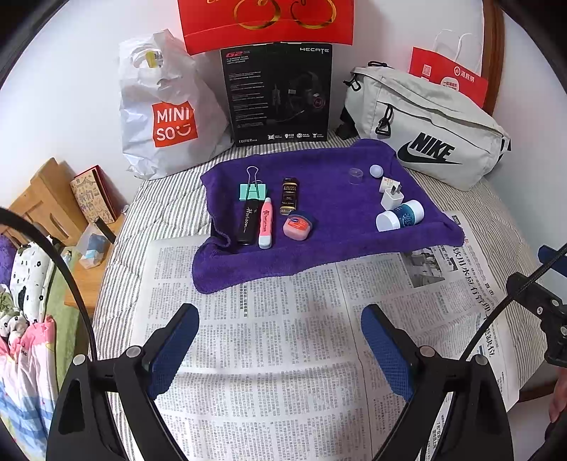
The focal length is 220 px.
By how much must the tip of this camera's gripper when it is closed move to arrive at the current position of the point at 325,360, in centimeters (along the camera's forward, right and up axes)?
(6.7, 4.6, -8.2)

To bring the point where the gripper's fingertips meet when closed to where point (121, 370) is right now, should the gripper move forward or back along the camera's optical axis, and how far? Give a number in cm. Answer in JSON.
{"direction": "back", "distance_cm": 7.8}

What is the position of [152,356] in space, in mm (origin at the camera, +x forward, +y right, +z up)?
(63, -48, -41)

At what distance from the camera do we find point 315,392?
0.176 m

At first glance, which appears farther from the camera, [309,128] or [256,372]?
[309,128]

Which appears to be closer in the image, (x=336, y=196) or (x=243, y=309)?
(x=243, y=309)

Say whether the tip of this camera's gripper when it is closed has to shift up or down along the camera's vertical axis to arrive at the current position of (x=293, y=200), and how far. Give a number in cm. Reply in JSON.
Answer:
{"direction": "up", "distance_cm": 10.3}

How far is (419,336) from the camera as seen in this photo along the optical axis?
0.198 meters

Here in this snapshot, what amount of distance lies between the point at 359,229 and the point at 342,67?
0.394 metres

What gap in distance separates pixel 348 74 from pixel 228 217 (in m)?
0.431

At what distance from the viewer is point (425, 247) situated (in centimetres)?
27.0

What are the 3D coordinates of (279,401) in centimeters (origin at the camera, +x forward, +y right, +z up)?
(17.2, -0.1, -15.0)

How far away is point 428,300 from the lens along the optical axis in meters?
0.226

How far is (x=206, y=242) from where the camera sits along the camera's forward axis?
0.818 feet

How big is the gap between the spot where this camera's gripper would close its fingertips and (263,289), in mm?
127

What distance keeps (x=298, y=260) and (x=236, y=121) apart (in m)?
0.334

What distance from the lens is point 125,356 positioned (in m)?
0.060

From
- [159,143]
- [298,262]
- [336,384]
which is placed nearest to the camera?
[336,384]

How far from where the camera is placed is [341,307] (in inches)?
9.22

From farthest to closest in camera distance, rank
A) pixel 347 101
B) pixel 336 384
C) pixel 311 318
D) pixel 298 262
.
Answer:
pixel 347 101
pixel 298 262
pixel 311 318
pixel 336 384

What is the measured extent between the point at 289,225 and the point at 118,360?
0.797ft

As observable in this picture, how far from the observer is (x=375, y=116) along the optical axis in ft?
1.112

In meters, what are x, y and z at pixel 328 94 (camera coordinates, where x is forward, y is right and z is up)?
(0.356, 0.098, 0.308)

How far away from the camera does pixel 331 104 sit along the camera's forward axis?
0.449m

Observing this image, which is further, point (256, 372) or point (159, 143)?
point (159, 143)

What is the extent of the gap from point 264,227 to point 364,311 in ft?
0.662

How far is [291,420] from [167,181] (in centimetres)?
46.2
